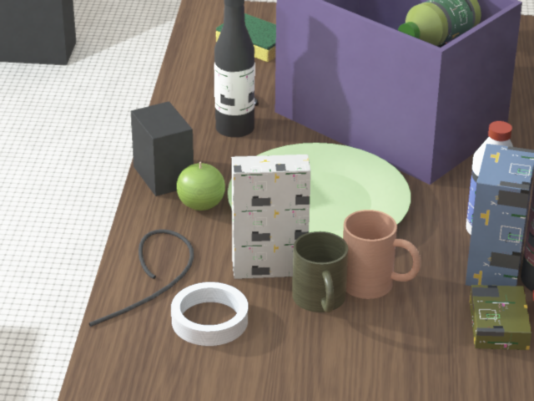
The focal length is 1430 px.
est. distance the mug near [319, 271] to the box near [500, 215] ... 24cm
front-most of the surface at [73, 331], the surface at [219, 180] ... the surface at [219, 180]
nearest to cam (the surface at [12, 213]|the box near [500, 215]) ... the box near [500, 215]
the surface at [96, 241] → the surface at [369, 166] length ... 119cm
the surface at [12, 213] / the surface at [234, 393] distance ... 162cm
